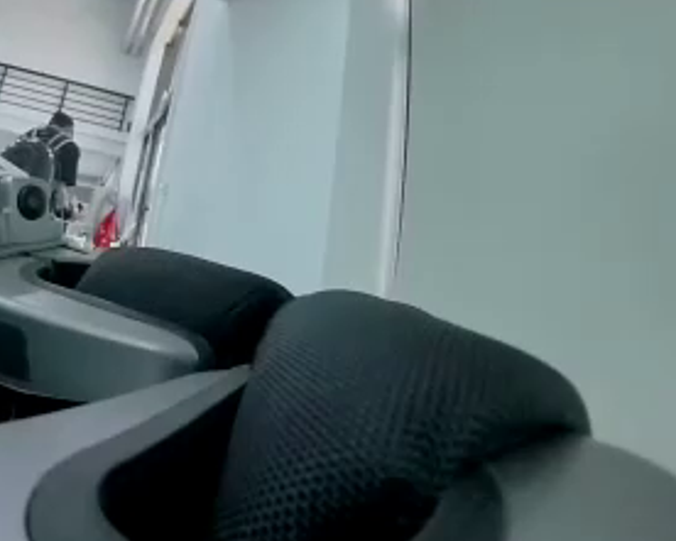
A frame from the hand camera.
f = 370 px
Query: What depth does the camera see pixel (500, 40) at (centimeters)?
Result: Its depth is about 84.3 cm.
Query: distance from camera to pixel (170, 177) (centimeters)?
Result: The depth is 263.4 cm.
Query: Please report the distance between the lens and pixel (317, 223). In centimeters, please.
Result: 103.7 cm, roughly.
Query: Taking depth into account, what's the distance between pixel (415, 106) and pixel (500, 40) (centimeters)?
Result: Looks like 32.2 cm.
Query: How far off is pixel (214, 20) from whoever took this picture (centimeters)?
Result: I'd say 224.1 cm.
